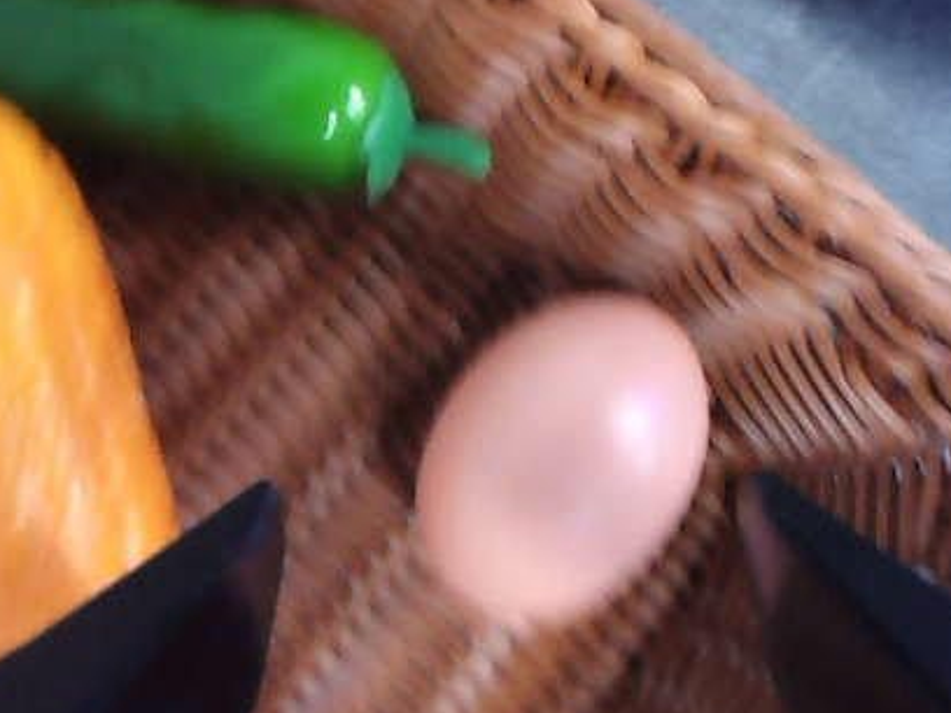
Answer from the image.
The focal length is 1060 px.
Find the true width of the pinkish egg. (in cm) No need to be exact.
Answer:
I'd put it at 6 centimetres.
